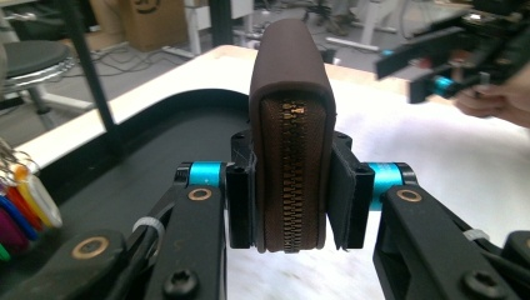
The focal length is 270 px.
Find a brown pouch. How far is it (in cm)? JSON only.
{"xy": [293, 114], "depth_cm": 8.0}
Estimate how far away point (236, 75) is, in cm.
47.9
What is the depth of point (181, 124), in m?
0.355
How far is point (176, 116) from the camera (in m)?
0.364
